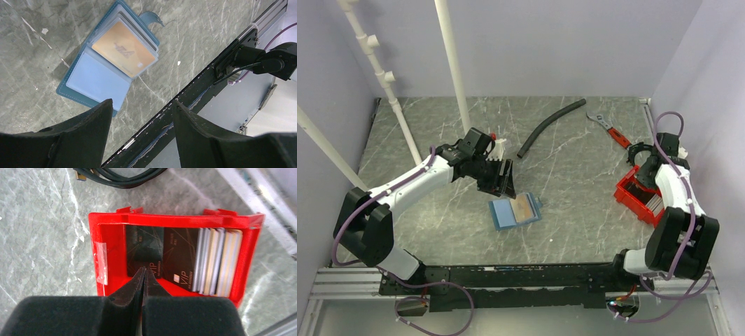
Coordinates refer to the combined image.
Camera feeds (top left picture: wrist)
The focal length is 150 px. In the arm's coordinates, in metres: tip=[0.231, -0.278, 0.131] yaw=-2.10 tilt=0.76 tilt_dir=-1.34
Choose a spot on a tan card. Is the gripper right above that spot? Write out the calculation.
Tan card: pixel (124, 47)
Going straight down, the gripper lands at: (106, 75)
Offset right in the picture ≈ 0.029 m
Offset up in the picture ≈ 0.040 m
Picture right, in the arm's axes = (cos(yaw), sin(yaw)) = (cos(-2.10), sin(-2.10)) = (-0.505, -0.863)
Picture up, in the arm's axes = (-sin(yaw), cos(yaw)) = (0.863, -0.505)
Move = offset right · picture right + offset up · picture up = 0.029 · (-0.505, -0.863) + 0.040 · (0.863, -0.505) = (0.020, -0.045) m
Target = tip + move = (0.231, -0.278) + (0.020, -0.045) = (0.251, -0.323) m
Distance to move = √(0.020² + (-0.045)²) = 0.049 m
Lined up (within 0.02 m)? 0.049 ≥ 0.02, so no
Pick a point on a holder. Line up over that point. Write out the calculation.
Holder: pixel (92, 76)
Going straight down, the gripper lands at: (106, 75)
Offset right in the picture ≈ -0.020 m
Offset up in the picture ≈ 0.003 m
Picture right, in the arm's axes = (cos(yaw), sin(yaw)) = (cos(-2.10), sin(-2.10)) = (-0.505, -0.863)
Picture up, in the arm's axes = (-sin(yaw), cos(yaw)) = (0.863, -0.505)
Move = offset right · picture right + offset up · picture up = -0.020 · (-0.505, -0.863) + 0.003 · (0.863, -0.505) = (0.013, 0.016) m
Target = tip + move = (0.231, -0.278) + (0.013, 0.016) = (0.244, -0.262) m
Distance to move = √(0.013² + 0.016²) = 0.021 m
Already lined up (within 0.02 m)? 0.021 ≥ 0.02, so no
